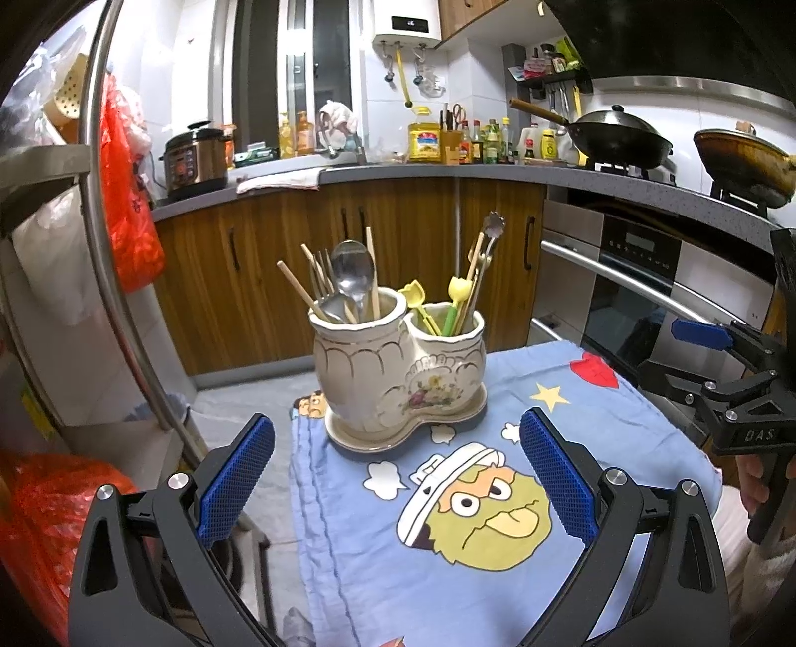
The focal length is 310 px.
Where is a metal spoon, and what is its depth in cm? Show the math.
Position in the image: (352, 261)
Opposite edges: (336, 285), (373, 277)
Size in the image = sqrt((373 - 336)^2 + (285 - 277)^2) = 38 px
Physical size: about 3.5 cm
Distance from the camera = focal length * physical size / size in the image = 310 * 3.5 / 38 = 28.6 cm
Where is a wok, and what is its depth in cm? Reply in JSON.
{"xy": [612, 136], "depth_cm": 54.6}
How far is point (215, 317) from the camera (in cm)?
102.0
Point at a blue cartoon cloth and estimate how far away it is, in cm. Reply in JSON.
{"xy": [438, 540], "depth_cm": 21.2}
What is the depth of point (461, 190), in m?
1.046
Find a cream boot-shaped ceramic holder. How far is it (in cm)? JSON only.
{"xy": [388, 378], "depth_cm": 25.2}
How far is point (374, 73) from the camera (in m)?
1.197
